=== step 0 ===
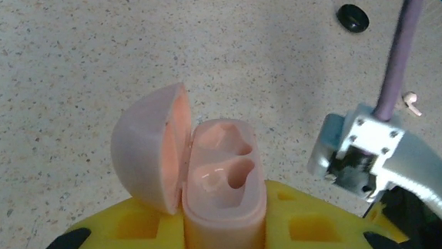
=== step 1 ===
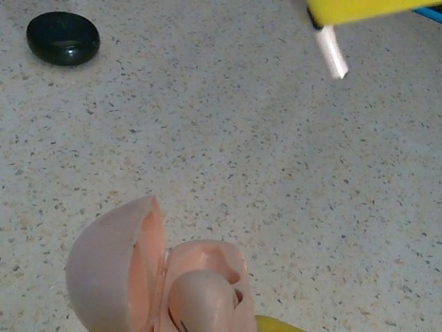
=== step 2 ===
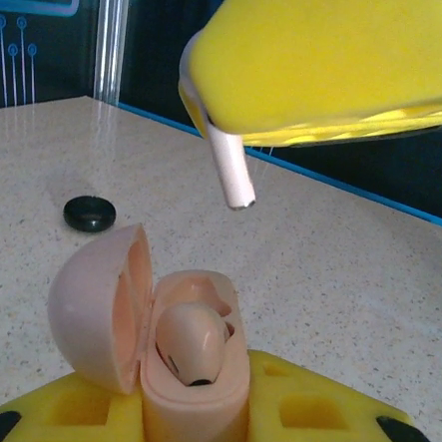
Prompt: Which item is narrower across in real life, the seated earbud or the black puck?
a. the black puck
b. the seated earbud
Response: b

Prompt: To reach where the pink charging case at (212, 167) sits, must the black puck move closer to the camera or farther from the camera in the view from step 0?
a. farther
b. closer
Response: b

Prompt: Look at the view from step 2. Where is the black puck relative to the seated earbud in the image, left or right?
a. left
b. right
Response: a

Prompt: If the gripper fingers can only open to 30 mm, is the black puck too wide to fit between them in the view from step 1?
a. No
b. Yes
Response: b

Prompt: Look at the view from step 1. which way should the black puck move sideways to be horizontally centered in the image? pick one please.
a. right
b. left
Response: a

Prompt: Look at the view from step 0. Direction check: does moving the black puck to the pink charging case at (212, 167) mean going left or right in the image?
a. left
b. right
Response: a

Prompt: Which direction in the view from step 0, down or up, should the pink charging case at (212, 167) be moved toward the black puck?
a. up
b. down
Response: a

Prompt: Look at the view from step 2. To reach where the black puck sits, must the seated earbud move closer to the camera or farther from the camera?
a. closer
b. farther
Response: b

